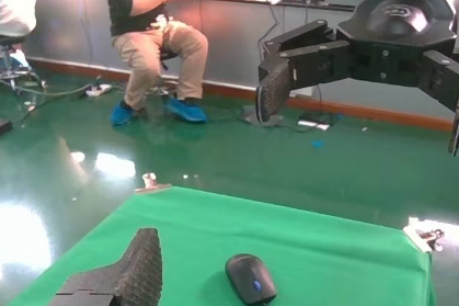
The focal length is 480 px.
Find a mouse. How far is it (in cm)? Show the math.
Pixel: (248, 271)
Endpoints: (234, 288), (267, 271)
Size in the image = sqrt((267 - 234)**2 + (288 - 271)**2) = 37 px
Physical size ~ 5.7 cm
Distance from the camera = focal length * physical size / size in the image = 480 * 5.7 / 37 = 73.9 cm
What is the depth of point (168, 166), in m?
2.753
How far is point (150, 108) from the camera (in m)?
3.363
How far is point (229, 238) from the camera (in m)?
0.848
